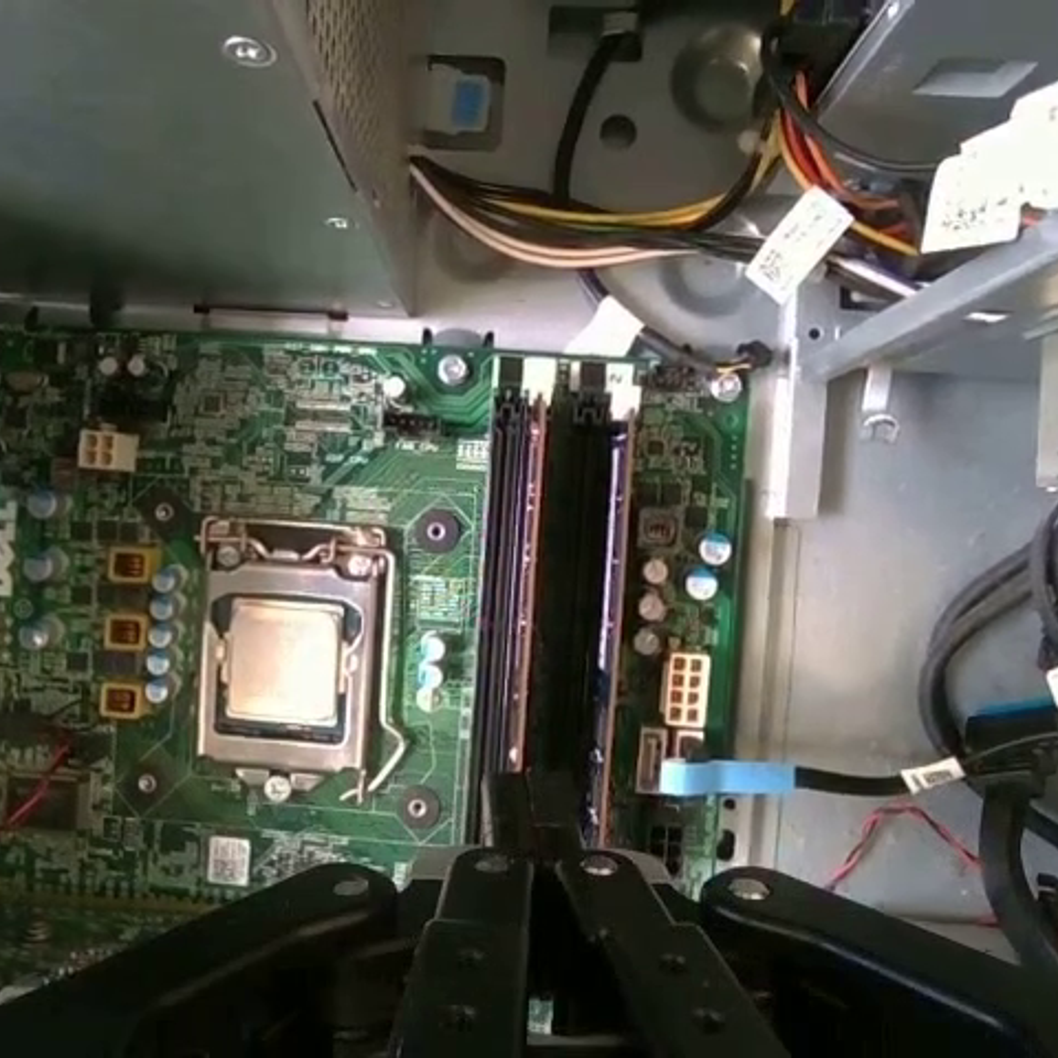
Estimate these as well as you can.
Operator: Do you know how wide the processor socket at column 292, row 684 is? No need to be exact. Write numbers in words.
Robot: five centimetres
